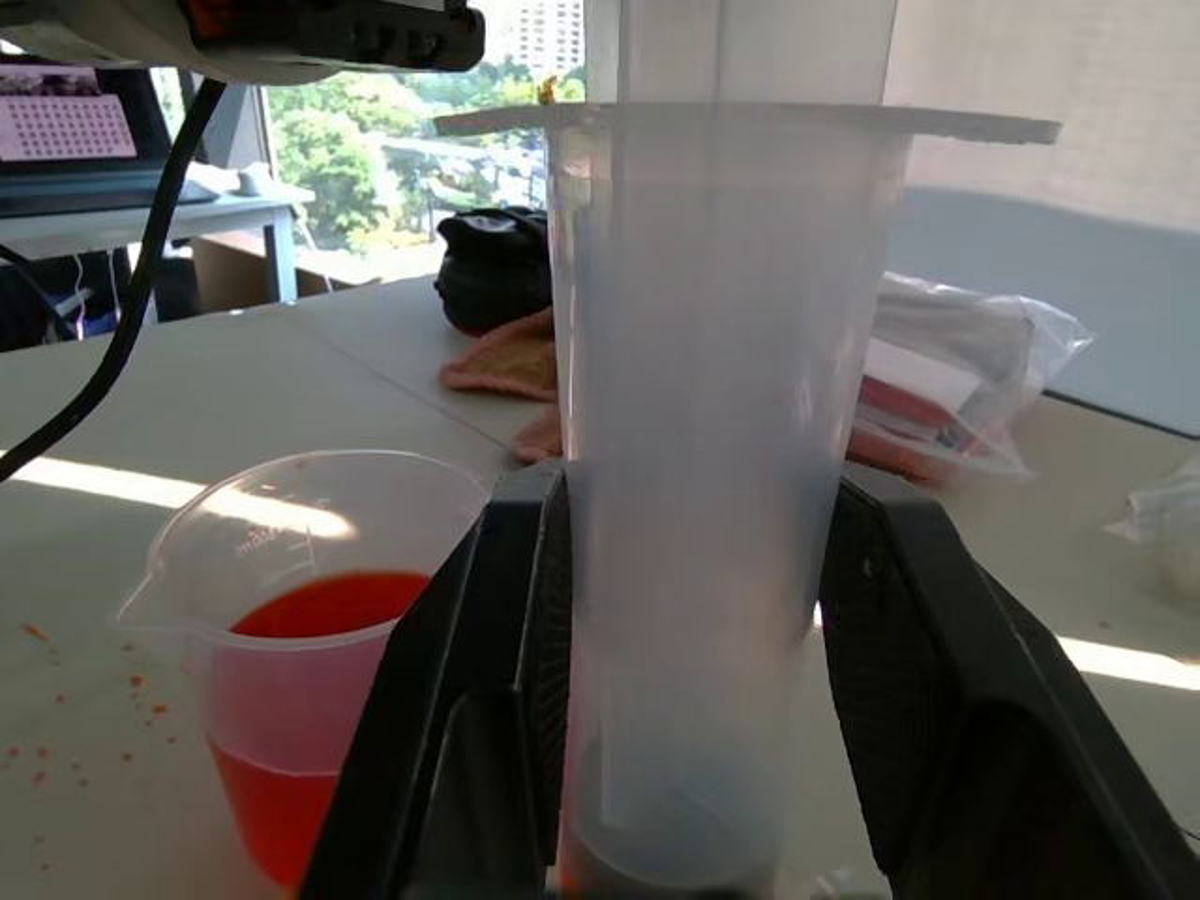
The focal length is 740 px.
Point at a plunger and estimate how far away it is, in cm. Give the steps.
Location: (750, 47)
Opposite edges: (585, 52), (887, 52)
Apparent size = 887 - 585 = 302 px
Real size ≈ 2.9 cm
Depth = focal length * real size / apparent size = 740 * 2.9 / 302 = 7.1 cm
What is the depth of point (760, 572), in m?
0.084
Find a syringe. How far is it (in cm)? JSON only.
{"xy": [722, 469], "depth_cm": 7.9}
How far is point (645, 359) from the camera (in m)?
0.077
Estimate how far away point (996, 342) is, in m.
0.551
